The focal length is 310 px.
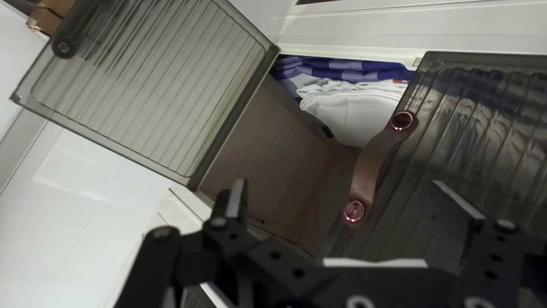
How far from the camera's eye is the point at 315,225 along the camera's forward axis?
0.556m

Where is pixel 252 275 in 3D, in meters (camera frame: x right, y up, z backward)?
(-0.006, -0.036, -0.093)

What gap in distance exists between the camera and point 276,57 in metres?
0.392

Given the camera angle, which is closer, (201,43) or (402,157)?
(402,157)

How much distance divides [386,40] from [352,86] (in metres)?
0.081

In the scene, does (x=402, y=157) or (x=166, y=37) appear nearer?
(x=402, y=157)

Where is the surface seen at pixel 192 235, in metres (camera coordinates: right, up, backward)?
(-0.029, -0.030, -0.114)

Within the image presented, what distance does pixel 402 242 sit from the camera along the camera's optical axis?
0.208m

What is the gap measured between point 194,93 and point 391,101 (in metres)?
0.218

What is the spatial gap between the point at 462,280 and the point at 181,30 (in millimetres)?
340

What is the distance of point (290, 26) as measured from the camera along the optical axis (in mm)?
379

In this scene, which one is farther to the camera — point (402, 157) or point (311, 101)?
point (311, 101)

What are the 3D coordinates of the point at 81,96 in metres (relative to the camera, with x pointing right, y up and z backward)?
(-0.184, 0.056, -0.302)

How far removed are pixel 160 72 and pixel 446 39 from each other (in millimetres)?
272

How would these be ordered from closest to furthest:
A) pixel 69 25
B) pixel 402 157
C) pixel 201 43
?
pixel 402 157 → pixel 69 25 → pixel 201 43

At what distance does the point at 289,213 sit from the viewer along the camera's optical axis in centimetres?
55.4

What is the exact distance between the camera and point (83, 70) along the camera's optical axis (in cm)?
30.0

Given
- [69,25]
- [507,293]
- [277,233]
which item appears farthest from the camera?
[277,233]

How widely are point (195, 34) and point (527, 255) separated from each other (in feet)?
1.109

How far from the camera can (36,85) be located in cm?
28.0

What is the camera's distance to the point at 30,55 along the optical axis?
5.876 feet

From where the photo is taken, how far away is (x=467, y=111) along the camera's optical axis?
218 mm

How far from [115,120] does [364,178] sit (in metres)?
0.252
